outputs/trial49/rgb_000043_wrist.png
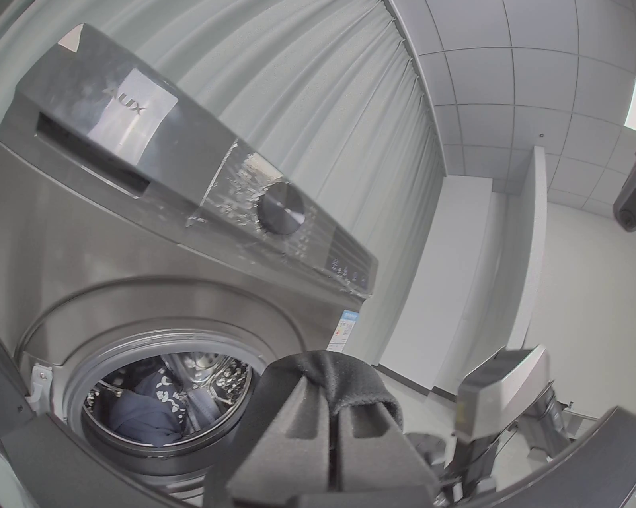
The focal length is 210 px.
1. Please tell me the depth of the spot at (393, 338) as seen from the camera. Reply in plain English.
The z-distance from the camera to the spot at (393, 338) is 7.5 feet.
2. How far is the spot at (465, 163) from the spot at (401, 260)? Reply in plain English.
The vector from the spot at (465, 163) to the spot at (401, 260) has a length of 5.7 feet.
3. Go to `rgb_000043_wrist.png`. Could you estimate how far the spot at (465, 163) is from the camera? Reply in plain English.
The distance between the lens and the spot at (465, 163) is 7.4 feet.
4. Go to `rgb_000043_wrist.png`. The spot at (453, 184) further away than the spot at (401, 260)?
yep
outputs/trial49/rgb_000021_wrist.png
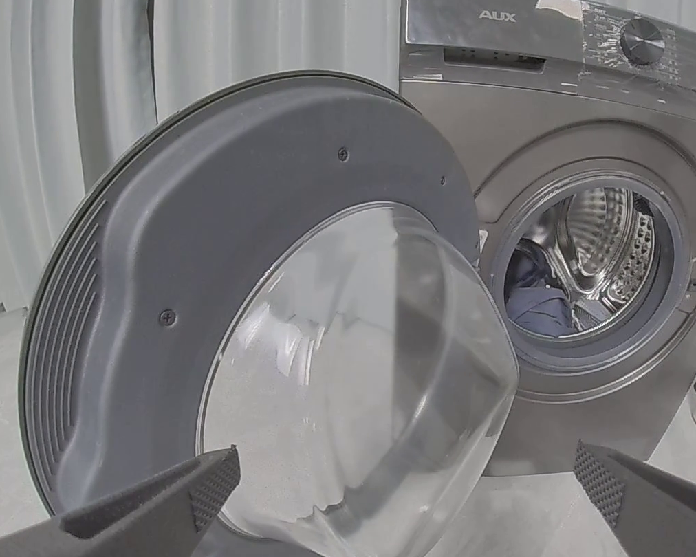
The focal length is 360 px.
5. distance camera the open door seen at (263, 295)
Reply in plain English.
The z-distance from the camera to the open door seen at (263, 295) is 0.6 feet.
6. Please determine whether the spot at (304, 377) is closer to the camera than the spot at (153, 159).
nope
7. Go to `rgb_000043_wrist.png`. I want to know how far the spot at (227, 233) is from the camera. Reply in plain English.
The spot at (227, 233) lies at roughly 0.7 feet from the camera.
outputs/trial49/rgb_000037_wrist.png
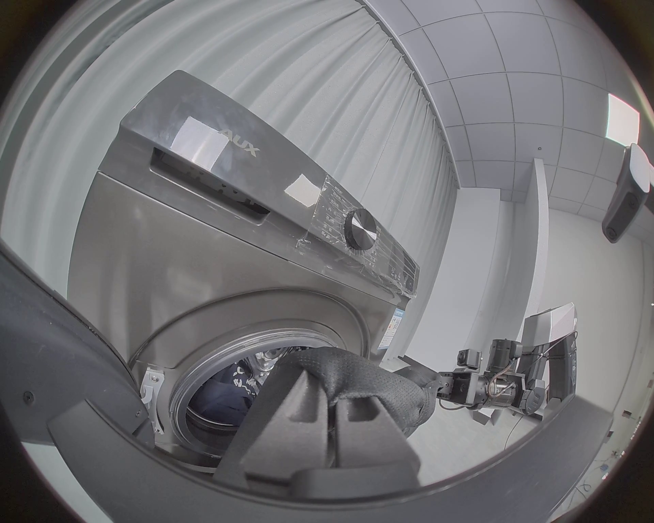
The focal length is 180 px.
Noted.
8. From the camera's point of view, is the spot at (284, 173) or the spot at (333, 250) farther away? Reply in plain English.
Comparing how far the spot at (333, 250) and the spot at (284, 173) are from the camera, the farther is the spot at (333, 250).
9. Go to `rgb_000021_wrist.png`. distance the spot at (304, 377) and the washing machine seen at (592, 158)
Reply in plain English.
Measured in 3D, the distance from the spot at (304, 377) to the washing machine seen at (592, 158) is 1.5 feet.
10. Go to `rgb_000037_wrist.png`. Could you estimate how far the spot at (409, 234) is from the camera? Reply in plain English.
The camera is separated from the spot at (409, 234) by 4.9 feet.
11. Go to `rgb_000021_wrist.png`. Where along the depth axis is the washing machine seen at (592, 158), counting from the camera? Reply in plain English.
From the lens, the washing machine seen at (592, 158) is about 1.2 feet away.
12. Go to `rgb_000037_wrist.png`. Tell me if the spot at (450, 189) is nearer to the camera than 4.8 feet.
nope
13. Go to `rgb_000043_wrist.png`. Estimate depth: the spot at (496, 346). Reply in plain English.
The spot at (496, 346) appears at a camera distance of 5.7 feet.
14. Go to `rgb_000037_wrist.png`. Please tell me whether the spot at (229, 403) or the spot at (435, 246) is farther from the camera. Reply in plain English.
Measured from the camera, the farther of the spot at (229, 403) and the spot at (435, 246) is the spot at (435, 246).
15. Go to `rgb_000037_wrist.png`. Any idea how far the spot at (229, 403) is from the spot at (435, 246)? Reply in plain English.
The distance from the spot at (229, 403) to the spot at (435, 246) is 7.9 feet.
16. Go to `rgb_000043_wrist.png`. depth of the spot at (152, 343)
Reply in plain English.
The z-distance from the camera to the spot at (152, 343) is 0.6 feet.
